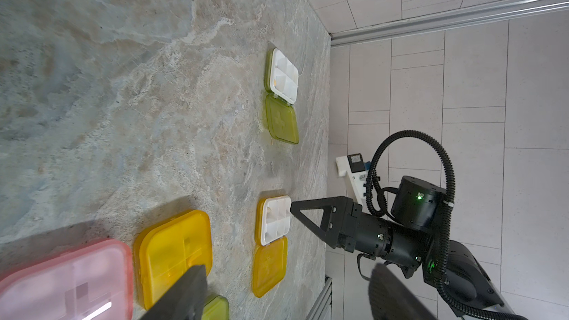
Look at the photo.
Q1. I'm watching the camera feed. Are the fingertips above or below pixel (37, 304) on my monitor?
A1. above

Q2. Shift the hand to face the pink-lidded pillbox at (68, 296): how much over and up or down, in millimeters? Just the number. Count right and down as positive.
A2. -143, +65

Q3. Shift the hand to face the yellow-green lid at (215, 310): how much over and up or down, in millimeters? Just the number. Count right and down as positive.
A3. -79, +183

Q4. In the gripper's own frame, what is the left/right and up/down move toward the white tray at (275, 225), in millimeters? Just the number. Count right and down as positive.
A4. -21, +211

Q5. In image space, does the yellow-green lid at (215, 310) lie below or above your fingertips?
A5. below

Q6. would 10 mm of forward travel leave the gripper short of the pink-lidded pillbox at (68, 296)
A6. yes

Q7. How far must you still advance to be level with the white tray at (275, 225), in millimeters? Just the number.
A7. 228

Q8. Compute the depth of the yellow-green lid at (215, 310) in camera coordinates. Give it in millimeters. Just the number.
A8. 255

